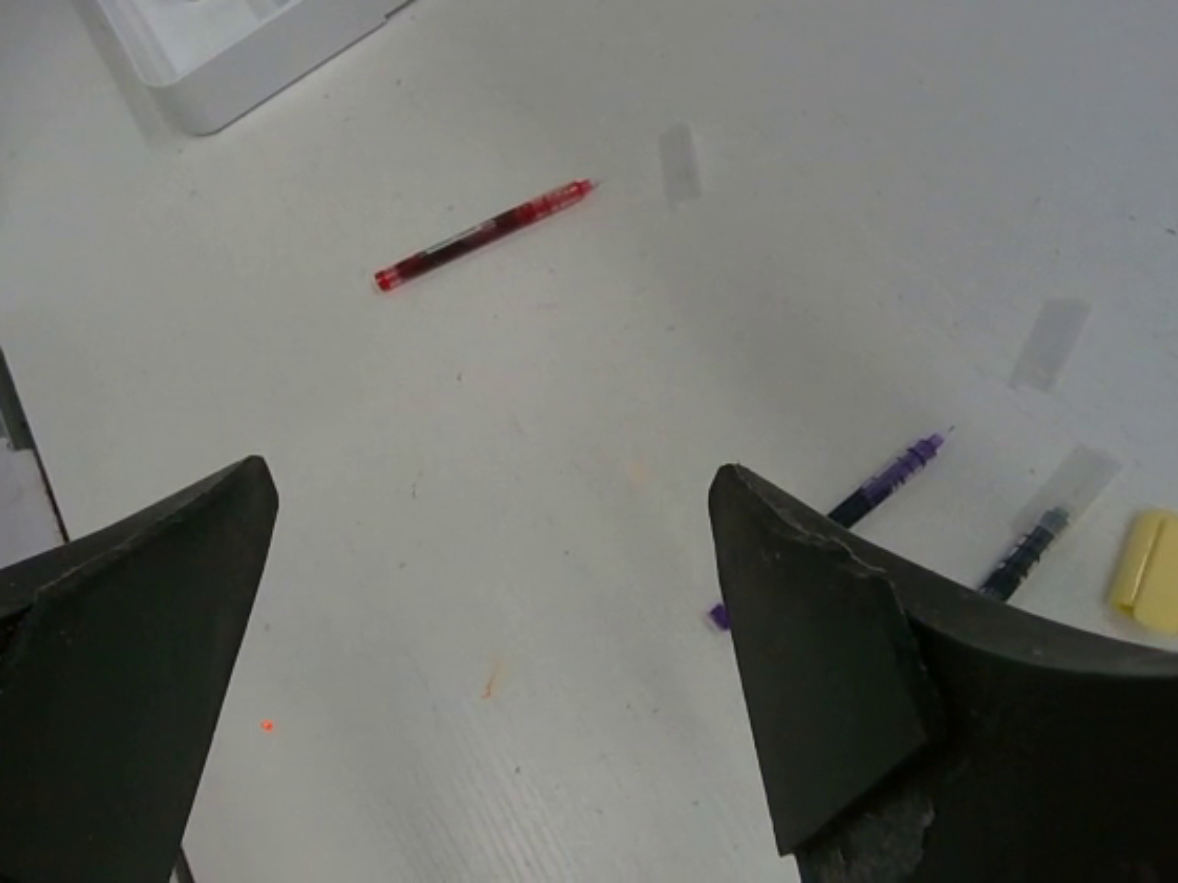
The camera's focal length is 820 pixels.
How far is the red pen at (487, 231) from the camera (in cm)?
40.3
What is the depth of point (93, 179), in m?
0.483
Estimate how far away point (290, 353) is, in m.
0.409
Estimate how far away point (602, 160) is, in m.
0.413
